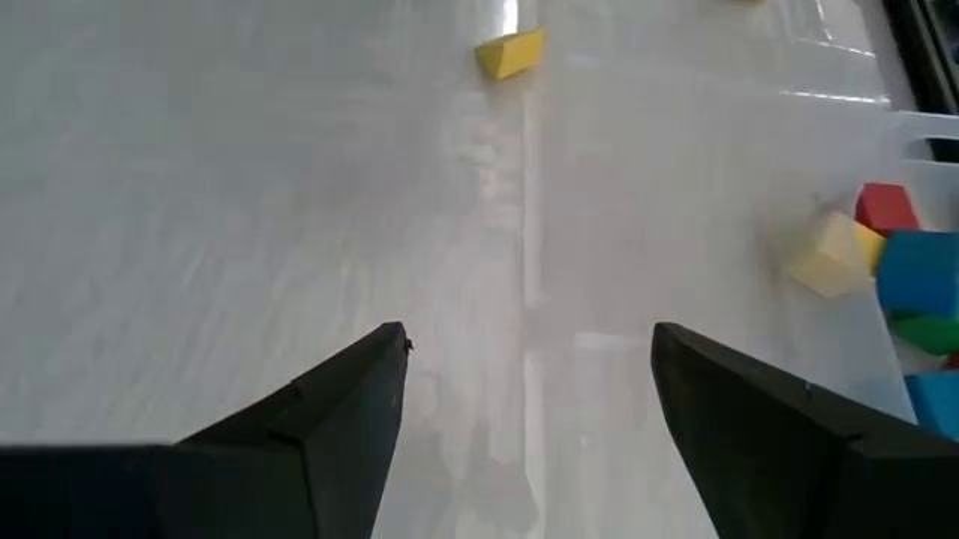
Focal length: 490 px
(1) Of the two ends of the x-interval covering the yellow block at x=507, y=54 and the cube at x=884, y=204, which, left or right, is set by the yellow block at x=507, y=54?
Solution: left
(2) Suppose the image were accidentally flipped horizontally. Would the yellow block at x=507, y=54 then show up to the right or left of the cube at x=884, y=204?
Solution: right
